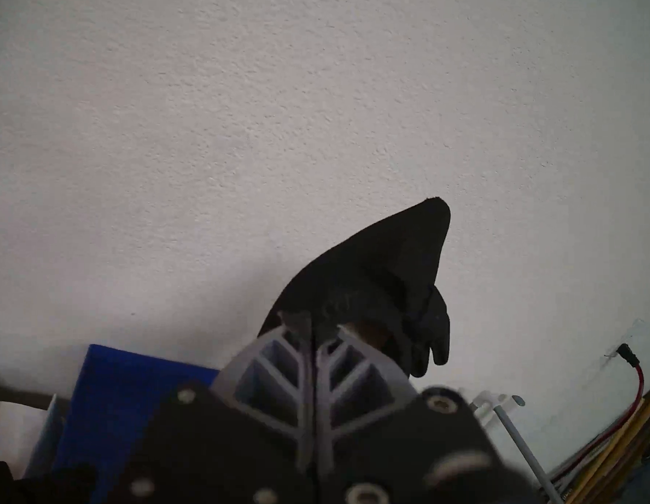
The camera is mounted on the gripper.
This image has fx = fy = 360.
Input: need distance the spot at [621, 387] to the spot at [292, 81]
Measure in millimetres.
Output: Close to 1300 millimetres.
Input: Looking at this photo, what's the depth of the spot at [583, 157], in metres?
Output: Estimated at 0.376 metres.
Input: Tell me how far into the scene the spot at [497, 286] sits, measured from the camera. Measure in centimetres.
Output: 46.2 centimetres or so.
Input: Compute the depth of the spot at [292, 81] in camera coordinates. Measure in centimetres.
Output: About 25.2 centimetres from the camera.
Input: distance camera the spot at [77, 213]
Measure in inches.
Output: The spot at [77, 213] sits about 10.3 inches away.
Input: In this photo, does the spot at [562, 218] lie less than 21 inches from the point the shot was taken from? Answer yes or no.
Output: Yes
